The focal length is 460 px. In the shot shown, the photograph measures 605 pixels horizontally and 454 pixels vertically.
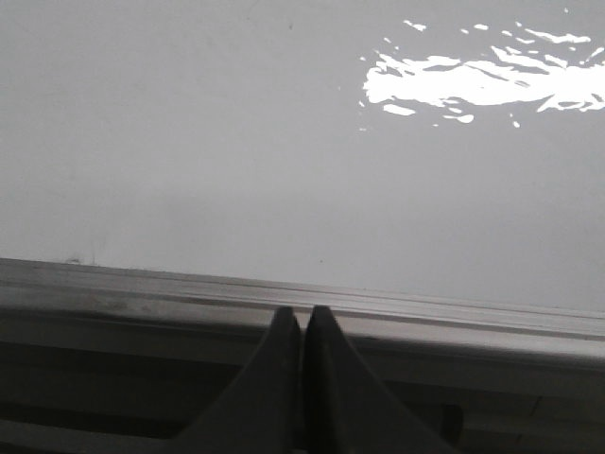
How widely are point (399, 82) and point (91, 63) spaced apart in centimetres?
13.9

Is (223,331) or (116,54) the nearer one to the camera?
(223,331)

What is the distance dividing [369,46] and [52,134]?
145 mm

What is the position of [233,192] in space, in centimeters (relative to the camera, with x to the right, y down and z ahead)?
(-3.0, -0.7, 20.0)

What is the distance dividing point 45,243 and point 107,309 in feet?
0.143

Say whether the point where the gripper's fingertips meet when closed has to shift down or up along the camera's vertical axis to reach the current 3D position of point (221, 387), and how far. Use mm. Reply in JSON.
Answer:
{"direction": "down", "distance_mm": 37}

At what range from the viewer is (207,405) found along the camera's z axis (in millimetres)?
185

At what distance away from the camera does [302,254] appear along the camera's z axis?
0.193m

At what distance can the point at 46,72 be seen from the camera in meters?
0.213

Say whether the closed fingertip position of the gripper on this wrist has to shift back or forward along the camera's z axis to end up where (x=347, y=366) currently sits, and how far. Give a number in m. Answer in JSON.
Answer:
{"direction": "back", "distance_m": 0.032}

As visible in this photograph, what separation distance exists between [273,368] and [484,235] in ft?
0.441

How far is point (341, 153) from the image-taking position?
20.0 centimetres

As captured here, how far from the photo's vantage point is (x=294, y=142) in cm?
20.2

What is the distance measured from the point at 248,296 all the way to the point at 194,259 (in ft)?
0.093

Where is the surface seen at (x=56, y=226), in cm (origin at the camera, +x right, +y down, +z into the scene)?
(-10.5, 0.8, 20.1)

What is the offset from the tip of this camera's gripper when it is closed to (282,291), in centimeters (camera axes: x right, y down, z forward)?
(-0.8, 0.1, 7.3)

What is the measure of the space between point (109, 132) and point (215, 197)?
0.184 feet

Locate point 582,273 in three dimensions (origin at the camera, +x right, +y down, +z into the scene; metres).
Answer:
(0.110, 0.026, 0.186)

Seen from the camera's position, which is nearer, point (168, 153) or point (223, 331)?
point (223, 331)

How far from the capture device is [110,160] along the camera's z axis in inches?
8.06

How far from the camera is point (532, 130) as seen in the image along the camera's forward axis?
0.196 meters

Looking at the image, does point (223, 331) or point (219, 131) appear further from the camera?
point (219, 131)

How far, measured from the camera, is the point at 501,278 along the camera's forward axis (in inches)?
7.37

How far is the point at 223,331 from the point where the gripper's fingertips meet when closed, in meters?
0.072

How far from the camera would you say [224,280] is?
192mm
